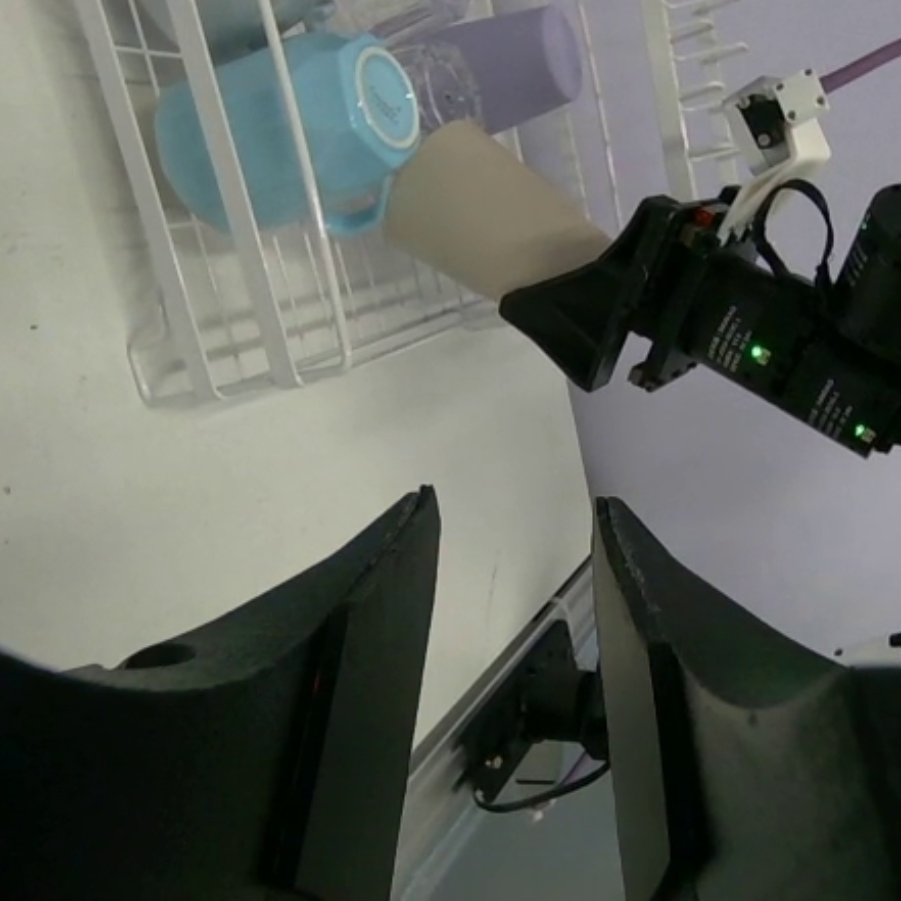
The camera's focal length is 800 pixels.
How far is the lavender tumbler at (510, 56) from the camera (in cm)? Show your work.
Physical size ≈ 6.5 cm
Edge pixels: (493, 17), (535, 114)
Apparent size = √((535 − 493)² + (114 − 17)²) = 106 px
Depth = focal length × physical size ÷ apparent size = 800 × 6.5 ÷ 106 = 49.1 cm
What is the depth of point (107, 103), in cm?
37.4
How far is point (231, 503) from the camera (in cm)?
46.3
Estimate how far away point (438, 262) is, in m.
0.466
